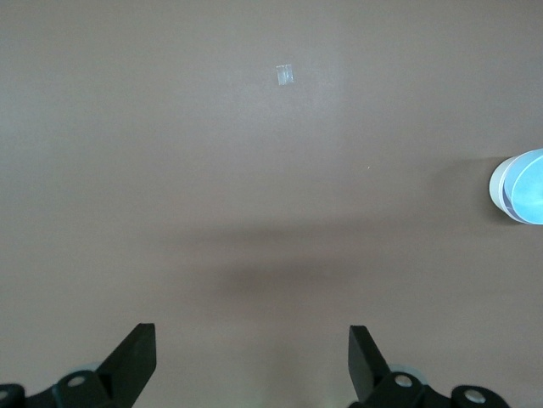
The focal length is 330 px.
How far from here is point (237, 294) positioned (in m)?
0.608

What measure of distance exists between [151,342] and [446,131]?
56.3cm

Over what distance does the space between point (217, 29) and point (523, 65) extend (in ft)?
1.632

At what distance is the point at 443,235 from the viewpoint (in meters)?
0.582

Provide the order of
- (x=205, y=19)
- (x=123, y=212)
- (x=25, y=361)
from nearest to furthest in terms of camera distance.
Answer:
(x=205, y=19) → (x=123, y=212) → (x=25, y=361)

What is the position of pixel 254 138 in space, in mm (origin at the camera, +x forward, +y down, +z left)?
(555, -117, 34)

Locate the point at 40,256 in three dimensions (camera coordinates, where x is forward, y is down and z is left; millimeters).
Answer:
(600, 89, 431)

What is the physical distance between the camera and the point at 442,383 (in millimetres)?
636

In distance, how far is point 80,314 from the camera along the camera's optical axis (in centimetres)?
62.1

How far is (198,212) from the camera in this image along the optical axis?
1.903 feet

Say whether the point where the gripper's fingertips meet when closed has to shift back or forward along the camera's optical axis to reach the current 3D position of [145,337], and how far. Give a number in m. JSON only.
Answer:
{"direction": "back", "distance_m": 0.026}

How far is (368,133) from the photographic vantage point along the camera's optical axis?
551 millimetres

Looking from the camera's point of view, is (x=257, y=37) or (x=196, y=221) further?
(x=196, y=221)

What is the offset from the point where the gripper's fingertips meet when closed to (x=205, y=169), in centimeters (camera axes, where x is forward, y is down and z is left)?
(40.2, -12.8, 10.7)

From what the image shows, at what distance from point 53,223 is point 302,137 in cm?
47.0

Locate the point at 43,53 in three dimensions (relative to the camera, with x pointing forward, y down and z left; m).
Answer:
(0.534, -0.253, 0.378)

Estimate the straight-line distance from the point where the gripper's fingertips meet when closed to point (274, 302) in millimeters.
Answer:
460

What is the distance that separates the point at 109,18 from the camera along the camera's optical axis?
52.3cm

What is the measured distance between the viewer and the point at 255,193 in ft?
1.878

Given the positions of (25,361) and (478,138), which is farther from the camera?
(25,361)

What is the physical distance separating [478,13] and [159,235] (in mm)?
641

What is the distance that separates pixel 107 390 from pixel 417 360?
2.157ft

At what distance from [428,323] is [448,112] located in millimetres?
381

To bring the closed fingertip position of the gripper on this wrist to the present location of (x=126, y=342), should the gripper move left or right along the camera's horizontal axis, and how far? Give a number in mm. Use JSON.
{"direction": "left", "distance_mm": 49}

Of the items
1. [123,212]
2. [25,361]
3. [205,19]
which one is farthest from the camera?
[25,361]

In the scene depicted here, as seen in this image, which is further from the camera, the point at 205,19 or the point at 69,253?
the point at 69,253

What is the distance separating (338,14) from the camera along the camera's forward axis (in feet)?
1.700
